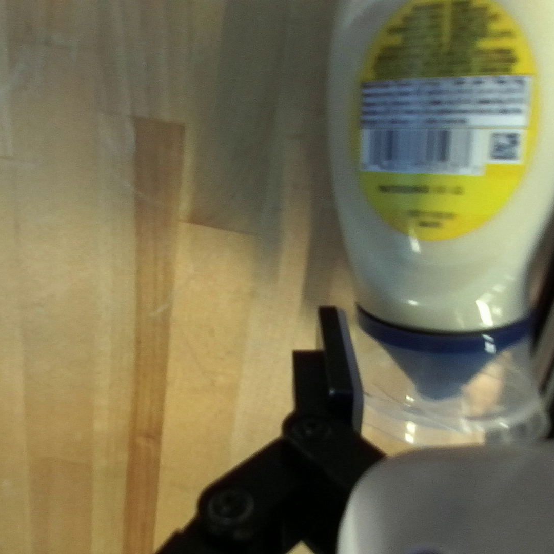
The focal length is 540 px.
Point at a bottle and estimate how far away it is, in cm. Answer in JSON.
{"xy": [457, 83], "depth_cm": 12.5}
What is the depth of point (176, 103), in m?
0.17
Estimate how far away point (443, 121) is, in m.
0.13
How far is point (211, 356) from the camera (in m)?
0.20
